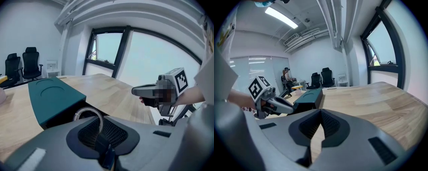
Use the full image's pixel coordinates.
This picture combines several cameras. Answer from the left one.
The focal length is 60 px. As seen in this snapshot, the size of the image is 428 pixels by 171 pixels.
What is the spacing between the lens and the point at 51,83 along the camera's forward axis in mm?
177

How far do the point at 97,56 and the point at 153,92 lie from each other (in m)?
1.838

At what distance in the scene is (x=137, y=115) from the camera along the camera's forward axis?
0.843ft

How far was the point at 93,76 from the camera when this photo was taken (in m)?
0.673

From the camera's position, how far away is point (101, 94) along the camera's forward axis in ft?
1.169

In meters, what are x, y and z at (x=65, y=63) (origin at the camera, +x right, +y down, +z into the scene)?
(-1.418, -0.799, 1.626)

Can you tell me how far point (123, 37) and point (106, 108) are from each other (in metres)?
1.275

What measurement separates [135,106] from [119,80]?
3.078 feet

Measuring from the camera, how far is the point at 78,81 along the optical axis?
42.9cm

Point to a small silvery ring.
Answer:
[87, 109]

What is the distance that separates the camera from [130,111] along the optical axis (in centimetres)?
27.5

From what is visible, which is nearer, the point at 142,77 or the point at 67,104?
the point at 67,104

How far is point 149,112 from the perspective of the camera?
0.311 meters

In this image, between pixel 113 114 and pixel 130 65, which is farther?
pixel 130 65

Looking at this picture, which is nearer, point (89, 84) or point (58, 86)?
point (58, 86)

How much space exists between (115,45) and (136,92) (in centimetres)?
144.0

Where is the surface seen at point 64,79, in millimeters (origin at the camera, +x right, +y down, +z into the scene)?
(-339, -50, 389)

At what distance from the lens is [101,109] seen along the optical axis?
0.775 ft
